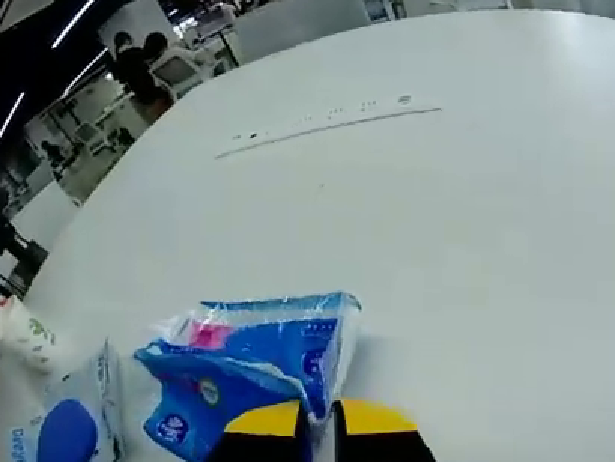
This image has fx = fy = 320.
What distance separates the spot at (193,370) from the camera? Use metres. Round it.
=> 0.15 m
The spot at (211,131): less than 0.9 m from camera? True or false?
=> true
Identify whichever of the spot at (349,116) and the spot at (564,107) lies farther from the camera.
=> the spot at (349,116)
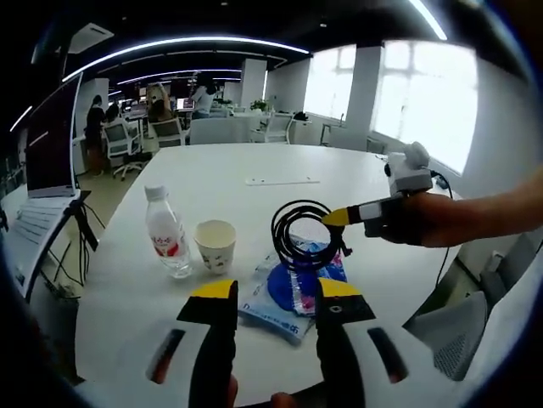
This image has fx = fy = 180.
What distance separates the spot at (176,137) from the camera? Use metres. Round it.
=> 2.04 m
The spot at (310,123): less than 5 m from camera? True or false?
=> true
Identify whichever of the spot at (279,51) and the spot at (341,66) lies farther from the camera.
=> the spot at (279,51)
